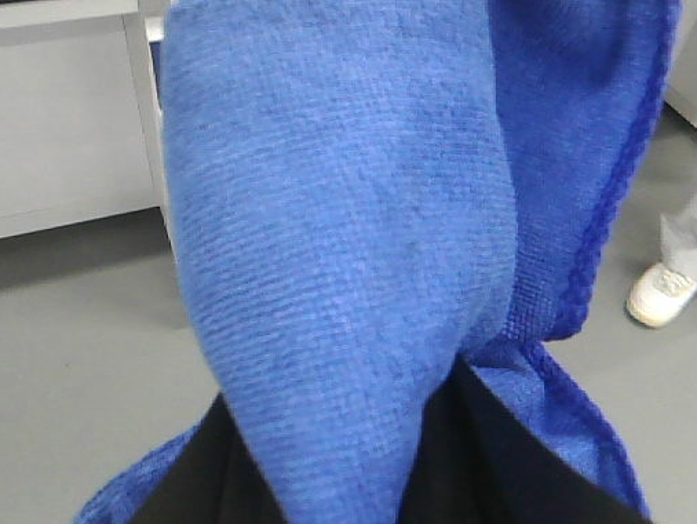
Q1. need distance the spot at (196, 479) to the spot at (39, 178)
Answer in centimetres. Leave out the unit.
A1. 144.8

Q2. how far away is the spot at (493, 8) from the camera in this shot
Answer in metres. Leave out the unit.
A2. 0.112

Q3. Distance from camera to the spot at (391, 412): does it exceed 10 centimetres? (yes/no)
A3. No.

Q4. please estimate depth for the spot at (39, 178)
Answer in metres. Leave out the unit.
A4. 1.380

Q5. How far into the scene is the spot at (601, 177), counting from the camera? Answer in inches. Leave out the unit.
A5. 4.9

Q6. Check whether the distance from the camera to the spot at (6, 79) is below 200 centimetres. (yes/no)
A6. Yes.

